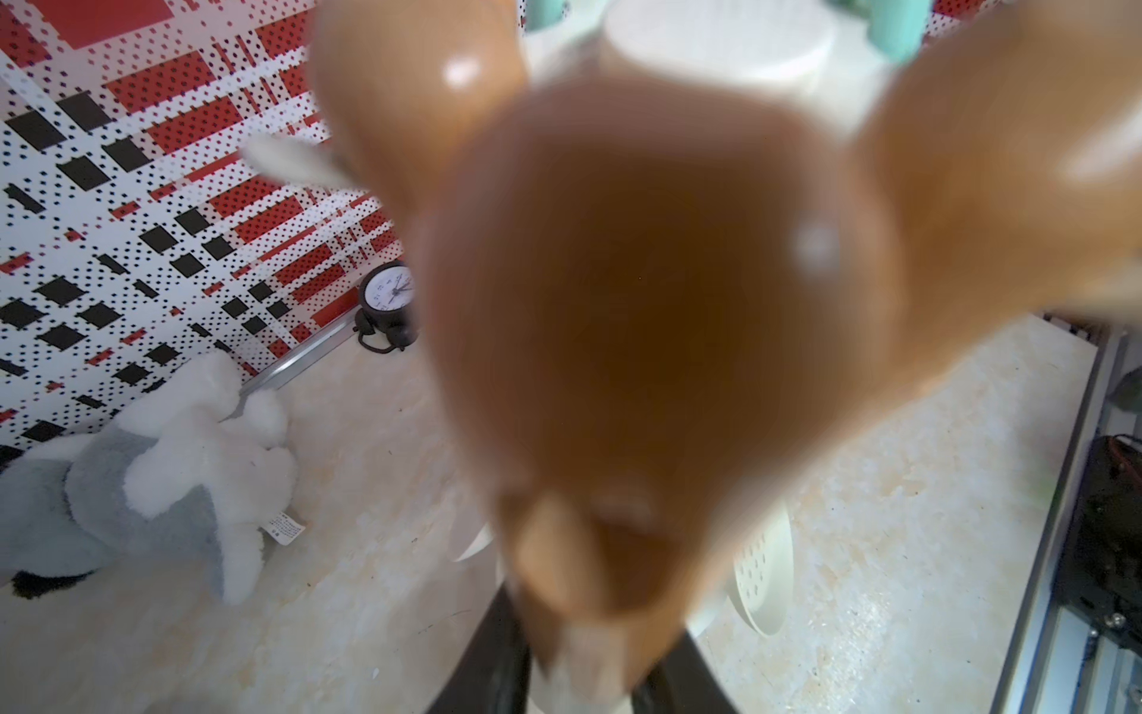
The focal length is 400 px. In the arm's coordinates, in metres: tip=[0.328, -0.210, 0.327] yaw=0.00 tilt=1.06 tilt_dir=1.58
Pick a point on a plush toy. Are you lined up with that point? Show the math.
Plush toy: pixel (168, 487)
Spot straight below the gripper: (583, 626)
Error right in the picture ~ -0.325 m
Error up in the picture ~ 0.085 m
Picture right, in the arm's axes = (cos(yaw), sin(yaw)) = (cos(0.00), sin(0.00)) = (1.000, 0.000)
Picture up, in the arm's axes = (-sin(yaw), cos(yaw)) = (0.000, 1.000)
Move = error right * picture right + error up * picture up = -0.325 * (1.000, 0.000) + 0.085 * (0.000, 1.000) = (-0.325, 0.085) m
New position = tip + move = (0.328, -0.210) + (-0.325, 0.085) = (0.003, -0.125) m
Length of the move = sqrt((-0.325)**2 + 0.085**2) = 0.336 m
Lined up (within 0.02 m)? 0.336 >= 0.02, so no
